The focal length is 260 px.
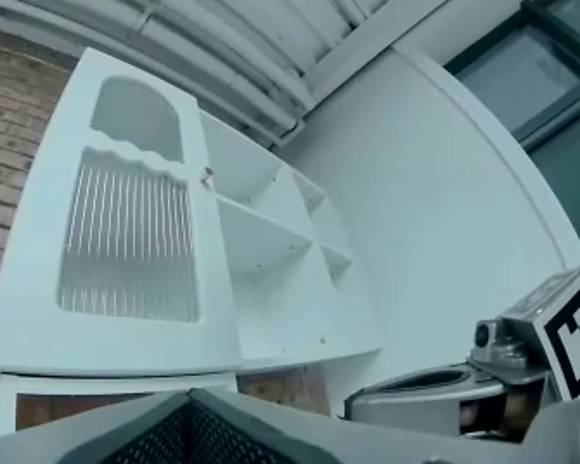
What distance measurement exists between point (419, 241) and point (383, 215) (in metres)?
0.21

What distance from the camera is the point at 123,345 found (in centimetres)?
20.6

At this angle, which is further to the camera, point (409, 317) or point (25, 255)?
point (409, 317)

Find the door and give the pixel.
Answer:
[130, 234]

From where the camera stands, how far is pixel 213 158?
80.0 cm

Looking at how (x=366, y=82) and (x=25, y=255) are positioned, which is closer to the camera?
(x=25, y=255)

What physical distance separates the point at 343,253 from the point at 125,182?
2.492 feet

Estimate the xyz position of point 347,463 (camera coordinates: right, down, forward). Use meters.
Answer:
(0.018, 0.052, 0.051)

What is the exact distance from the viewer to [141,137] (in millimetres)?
401

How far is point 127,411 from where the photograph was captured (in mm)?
64

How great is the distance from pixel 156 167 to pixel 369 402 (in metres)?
0.41

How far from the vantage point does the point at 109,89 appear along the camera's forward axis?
39.8 cm

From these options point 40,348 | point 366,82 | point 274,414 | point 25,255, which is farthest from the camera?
point 366,82

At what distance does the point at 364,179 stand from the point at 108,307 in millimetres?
1372

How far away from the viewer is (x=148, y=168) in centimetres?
36.7

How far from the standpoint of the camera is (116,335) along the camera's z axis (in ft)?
0.68

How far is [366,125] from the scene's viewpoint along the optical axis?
1.49 m

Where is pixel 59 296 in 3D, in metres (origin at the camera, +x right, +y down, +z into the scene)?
(-0.213, 0.060, 0.176)
